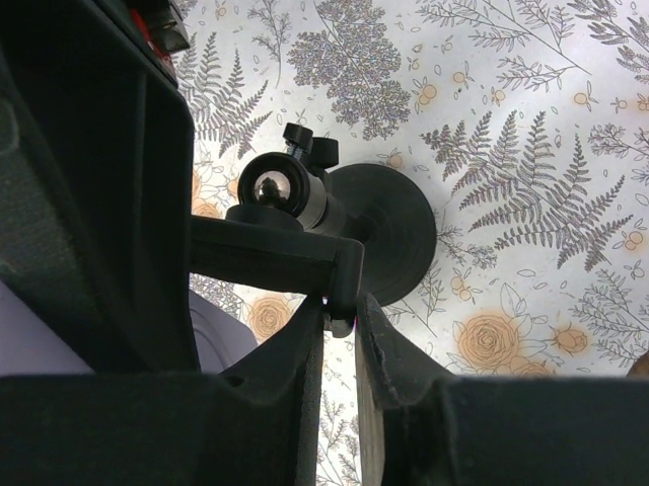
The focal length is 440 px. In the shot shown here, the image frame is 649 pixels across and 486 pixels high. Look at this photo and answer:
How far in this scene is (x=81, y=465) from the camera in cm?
3.1

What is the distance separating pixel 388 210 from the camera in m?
0.329

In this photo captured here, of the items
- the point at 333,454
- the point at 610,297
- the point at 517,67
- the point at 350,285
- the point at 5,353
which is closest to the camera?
the point at 5,353

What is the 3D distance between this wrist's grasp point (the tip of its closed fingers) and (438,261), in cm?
19.9

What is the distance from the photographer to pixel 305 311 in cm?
12.2

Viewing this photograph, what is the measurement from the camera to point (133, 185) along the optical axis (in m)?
0.089

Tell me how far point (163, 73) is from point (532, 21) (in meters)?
0.318

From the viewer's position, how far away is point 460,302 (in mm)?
324

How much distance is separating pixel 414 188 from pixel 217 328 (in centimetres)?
21.0

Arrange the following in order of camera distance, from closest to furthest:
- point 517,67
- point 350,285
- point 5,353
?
point 5,353
point 350,285
point 517,67

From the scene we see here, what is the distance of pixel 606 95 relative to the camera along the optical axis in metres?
0.304

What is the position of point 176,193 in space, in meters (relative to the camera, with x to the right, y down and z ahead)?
(-0.036, -0.012, 0.109)

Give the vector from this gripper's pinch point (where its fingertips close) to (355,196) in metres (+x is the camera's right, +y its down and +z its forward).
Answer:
(0.018, -0.055, 0.187)

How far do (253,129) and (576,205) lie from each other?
26.3cm

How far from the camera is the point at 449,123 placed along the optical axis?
1.097 ft

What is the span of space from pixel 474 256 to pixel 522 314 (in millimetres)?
54

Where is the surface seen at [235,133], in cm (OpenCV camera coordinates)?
(-7.7, -9.6, 38.6)

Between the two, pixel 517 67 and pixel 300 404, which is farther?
pixel 517 67

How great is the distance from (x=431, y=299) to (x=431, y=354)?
0.138 feet

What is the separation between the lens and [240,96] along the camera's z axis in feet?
1.269

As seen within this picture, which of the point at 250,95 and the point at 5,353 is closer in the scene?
the point at 5,353

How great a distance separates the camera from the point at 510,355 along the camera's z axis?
0.312 metres

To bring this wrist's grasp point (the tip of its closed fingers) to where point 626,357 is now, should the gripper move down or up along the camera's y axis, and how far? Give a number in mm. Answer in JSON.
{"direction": "down", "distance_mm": 60}

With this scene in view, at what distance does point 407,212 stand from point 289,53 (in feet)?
0.570

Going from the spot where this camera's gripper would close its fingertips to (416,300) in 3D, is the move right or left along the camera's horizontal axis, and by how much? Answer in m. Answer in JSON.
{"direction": "right", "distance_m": 0.065}

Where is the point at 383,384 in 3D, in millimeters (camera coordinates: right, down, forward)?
(10, 23, 72)

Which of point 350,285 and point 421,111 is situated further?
point 421,111
